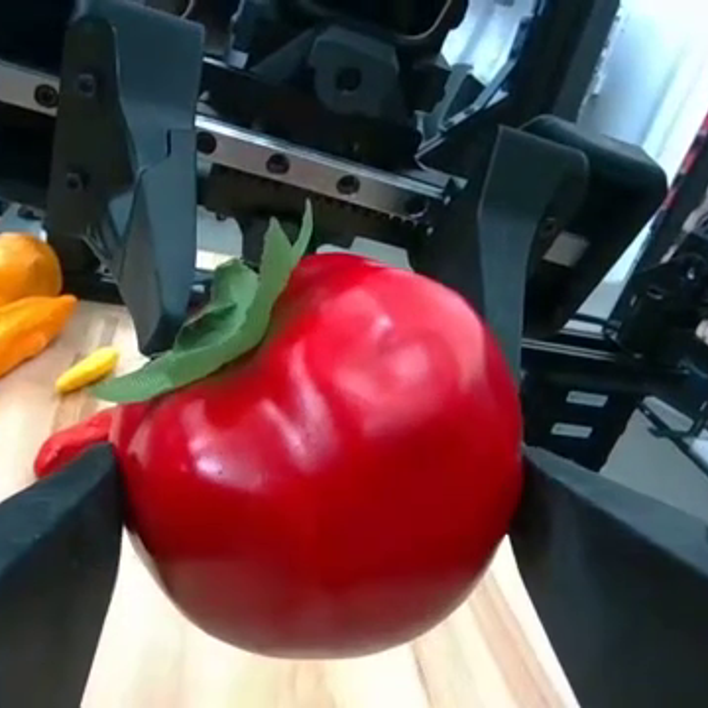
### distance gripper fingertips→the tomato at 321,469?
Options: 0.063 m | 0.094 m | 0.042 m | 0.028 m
0.028 m

